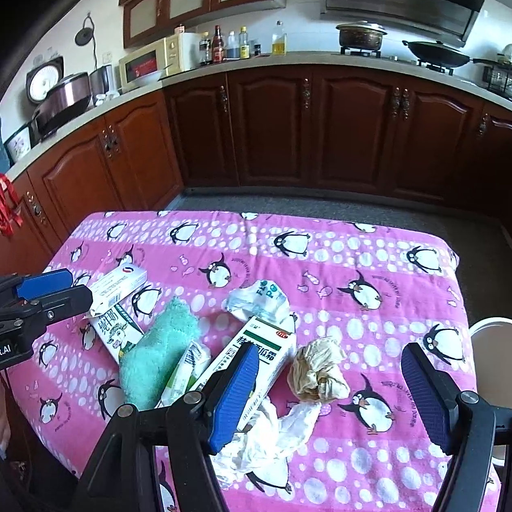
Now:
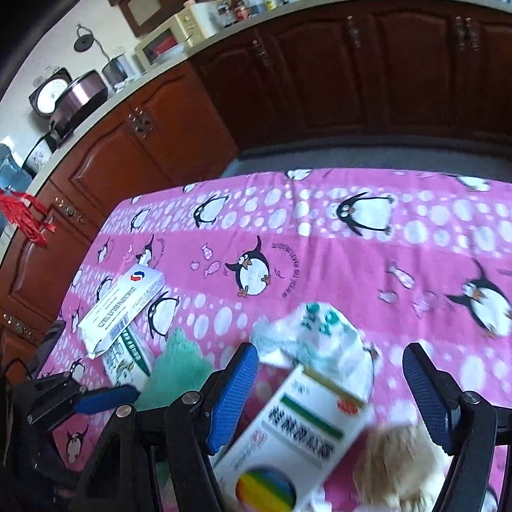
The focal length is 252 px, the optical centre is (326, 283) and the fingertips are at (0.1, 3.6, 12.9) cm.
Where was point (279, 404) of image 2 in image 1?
[243, 335]
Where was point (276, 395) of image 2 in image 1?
[241, 331]
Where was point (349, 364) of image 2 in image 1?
[282, 316]
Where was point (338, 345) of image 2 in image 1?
[276, 305]
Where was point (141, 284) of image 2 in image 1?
[131, 275]
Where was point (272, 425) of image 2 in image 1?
[239, 345]
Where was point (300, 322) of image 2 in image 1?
[256, 290]
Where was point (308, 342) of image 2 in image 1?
[260, 302]
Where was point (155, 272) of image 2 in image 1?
[141, 269]
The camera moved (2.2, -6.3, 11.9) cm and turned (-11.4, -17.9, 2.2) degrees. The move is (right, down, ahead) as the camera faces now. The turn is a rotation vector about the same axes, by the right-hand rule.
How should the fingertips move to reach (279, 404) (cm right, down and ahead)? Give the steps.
Same point in image 1: (243, 335)
Lens distortion: large, but it mostly cancels out here
Corrected for the turn = (243, 335) rotated by (11.4, 17.9, -2.2) degrees = (327, 284)
Disparity in y = 284 − 404 = -120 px
Pixels from centre = 284 − 283 = 1 px
Depth = (focal length × move down − pixels from centre × move ahead) / disparity = (252 × (-6.3) − 1 × 11.9) / (-120) = (-1587.6 − 11.9) / (-120) = -1599.5 / (-120) = 13.3 cm
Right of the camera ≈ -2.7 cm
Down from the camera ≈ 7.1 cm
Offset = (right, down, depth) − fingertips = (-2.7, 7.1, 13.3) − (0.1, 3.6, 12.9) = (-2.8, 3.5, 0.4) cm
Between the fingers? no
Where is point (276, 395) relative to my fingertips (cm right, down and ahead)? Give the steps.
Same point in image 1: (241, 331)
Lens distortion: large, but it mostly cancels out here
Corrected for the turn = (241, 331) rotated by (11.4, 17.9, -2.2) degrees = (325, 280)
Disparity in y = 280 − 395 = -115 px
Pixels from centre = 280 − 283 = -3 px
Depth = (focal length × move down − pixels from centre × move ahead) / disparity = (252 × (-6.3) − (-3) × 11.9) / (-115) = (-1587.6 − (-35.7)) / (-115) = -1551.9 / (-115) = 13.5 cm
Right of the camera ≈ -2.9 cm
Down from the camera ≈ 6.6 cm
Offset = (right, down, depth) − fingertips = (-2.9, 6.6, 13.5) − (0.1, 3.6, 12.9) = (-3.0, 3.0, 0.6) cm
Between the fingers? no
